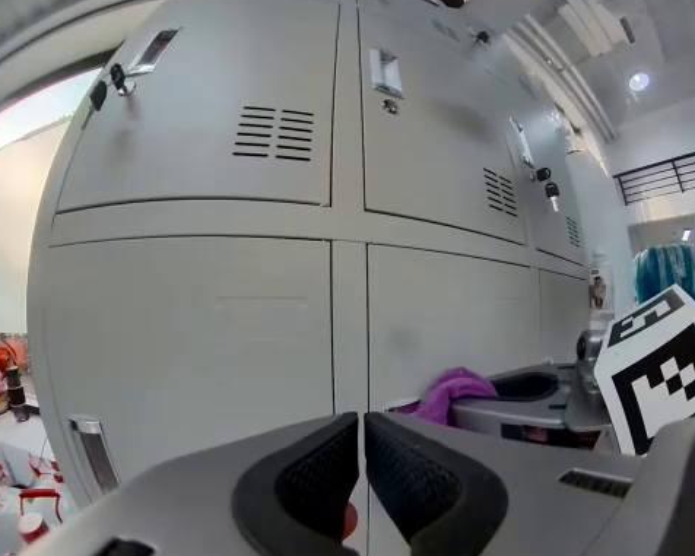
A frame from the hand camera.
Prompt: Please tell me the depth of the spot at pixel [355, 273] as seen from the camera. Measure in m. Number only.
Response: 0.181

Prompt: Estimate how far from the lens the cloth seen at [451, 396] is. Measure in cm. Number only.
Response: 15.5

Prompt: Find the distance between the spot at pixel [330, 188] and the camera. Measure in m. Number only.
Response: 0.185

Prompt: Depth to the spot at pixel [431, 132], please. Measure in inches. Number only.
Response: 9.2

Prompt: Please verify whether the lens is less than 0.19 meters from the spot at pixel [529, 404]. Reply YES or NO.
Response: YES

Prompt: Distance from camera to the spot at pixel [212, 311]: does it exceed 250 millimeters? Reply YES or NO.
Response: NO

